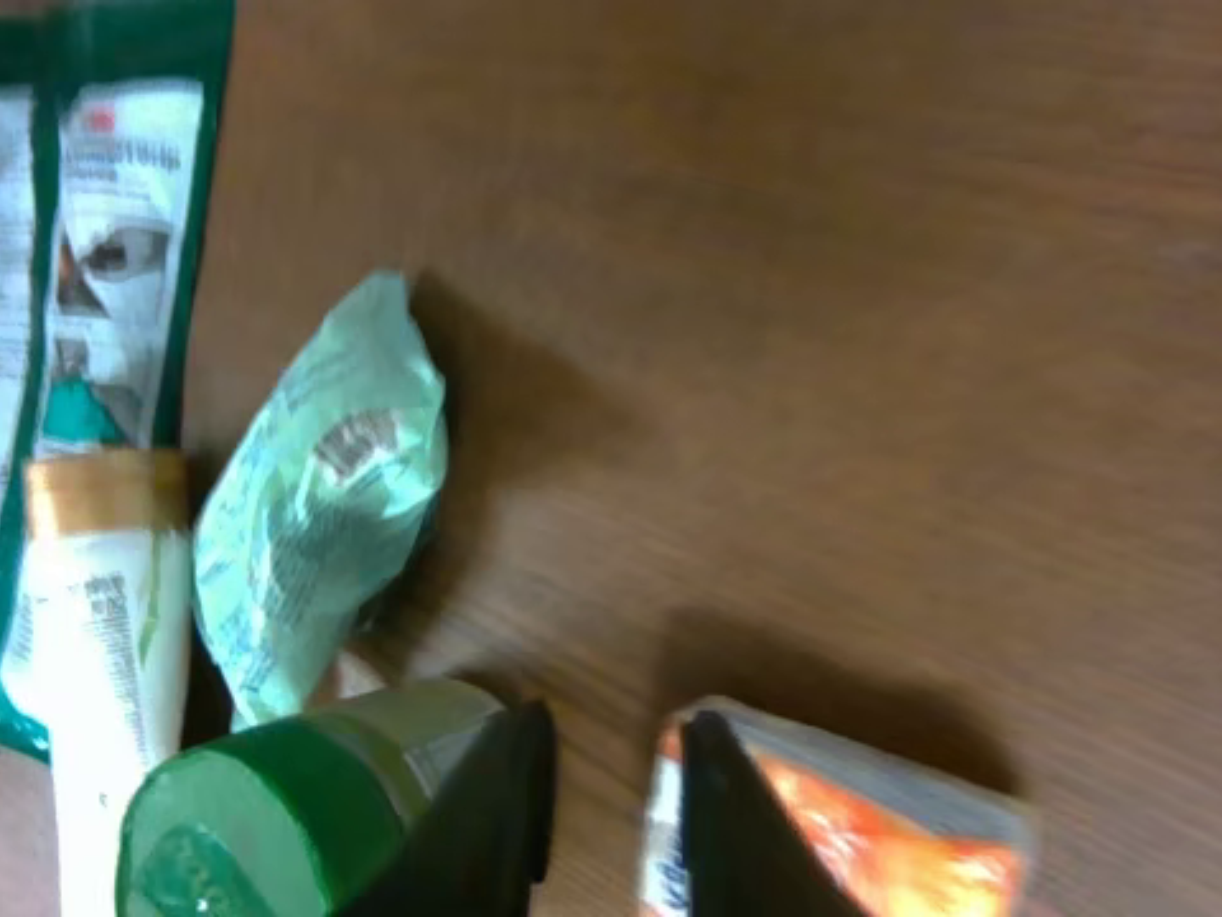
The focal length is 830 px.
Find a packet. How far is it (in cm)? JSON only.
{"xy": [316, 508], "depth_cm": 22.7}
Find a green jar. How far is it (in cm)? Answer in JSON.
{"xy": [266, 818], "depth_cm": 16.4}
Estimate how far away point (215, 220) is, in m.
0.309
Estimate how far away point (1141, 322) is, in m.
0.175
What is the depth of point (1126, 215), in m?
0.177
